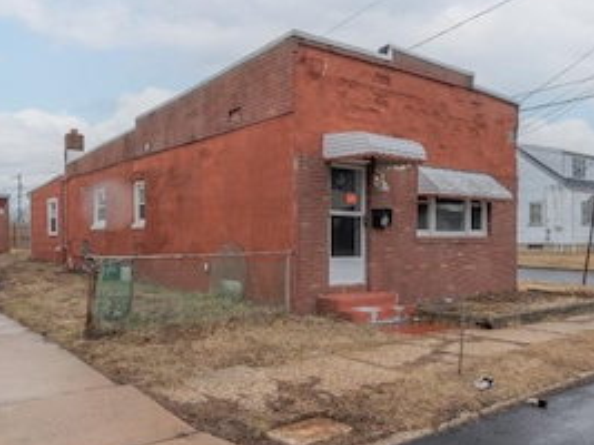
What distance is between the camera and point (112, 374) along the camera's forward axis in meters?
6.35

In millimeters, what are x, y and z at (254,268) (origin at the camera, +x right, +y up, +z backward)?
(-807, -846, -11014)

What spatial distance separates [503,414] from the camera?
564 centimetres

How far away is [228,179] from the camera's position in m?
11.8

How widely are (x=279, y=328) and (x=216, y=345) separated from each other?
155 cm

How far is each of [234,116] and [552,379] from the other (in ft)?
23.7

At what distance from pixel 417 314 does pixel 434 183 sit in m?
2.58

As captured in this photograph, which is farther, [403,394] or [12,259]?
[12,259]

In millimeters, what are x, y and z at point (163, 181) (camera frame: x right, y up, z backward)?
(-3227, 957, -14368)

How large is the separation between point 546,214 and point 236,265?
33379 millimetres

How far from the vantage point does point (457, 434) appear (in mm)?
5021

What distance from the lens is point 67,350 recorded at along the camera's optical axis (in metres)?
7.47

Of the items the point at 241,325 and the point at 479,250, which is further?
the point at 479,250

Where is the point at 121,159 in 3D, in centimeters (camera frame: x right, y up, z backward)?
(-511, 180, -1729)

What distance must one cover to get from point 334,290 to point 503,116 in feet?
21.9

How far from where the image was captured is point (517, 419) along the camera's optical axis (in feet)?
18.1

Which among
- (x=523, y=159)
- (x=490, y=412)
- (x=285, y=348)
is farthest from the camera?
(x=523, y=159)

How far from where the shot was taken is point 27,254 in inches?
1201

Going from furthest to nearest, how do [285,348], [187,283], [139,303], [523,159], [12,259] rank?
1. [523,159]
2. [12,259]
3. [187,283]
4. [139,303]
5. [285,348]

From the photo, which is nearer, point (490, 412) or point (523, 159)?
point (490, 412)

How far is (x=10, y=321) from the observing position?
9666 mm

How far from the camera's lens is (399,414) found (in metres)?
5.27

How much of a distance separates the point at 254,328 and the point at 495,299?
21.2ft
